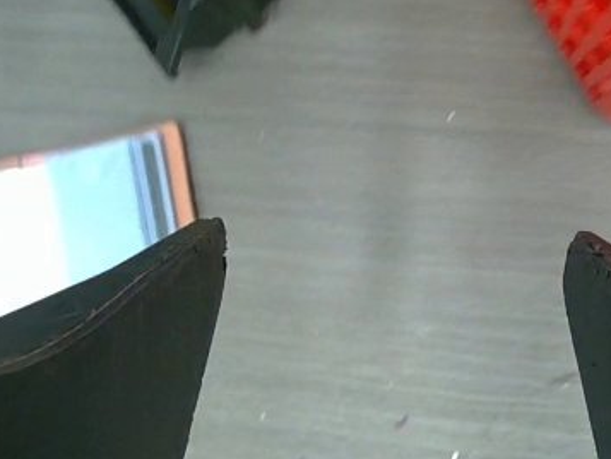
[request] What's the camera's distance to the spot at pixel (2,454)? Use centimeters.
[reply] ~7.5 cm
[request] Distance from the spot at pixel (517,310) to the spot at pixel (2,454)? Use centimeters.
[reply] ~33.3 cm
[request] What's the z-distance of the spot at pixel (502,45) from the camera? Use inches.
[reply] ~14.7 in
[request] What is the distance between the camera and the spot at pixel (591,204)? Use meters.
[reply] ~0.362 m
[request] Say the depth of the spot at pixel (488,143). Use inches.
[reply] ~14.8 in
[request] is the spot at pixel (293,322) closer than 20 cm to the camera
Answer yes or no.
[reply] no
